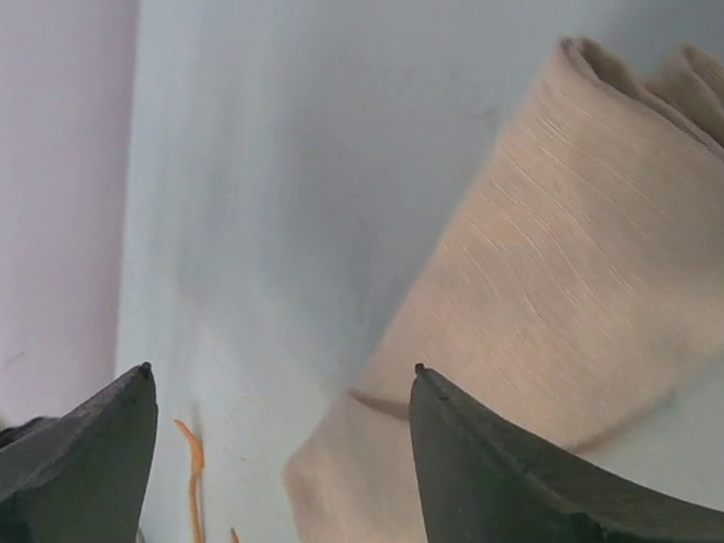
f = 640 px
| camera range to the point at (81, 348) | 0.832 metres. |
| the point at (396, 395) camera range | 0.260 metres. |
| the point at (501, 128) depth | 0.242 metres. |
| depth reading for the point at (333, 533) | 0.293 metres. |
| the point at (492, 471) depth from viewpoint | 0.090 metres. |
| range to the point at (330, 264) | 0.341 metres. |
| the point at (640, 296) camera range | 0.180 metres. |
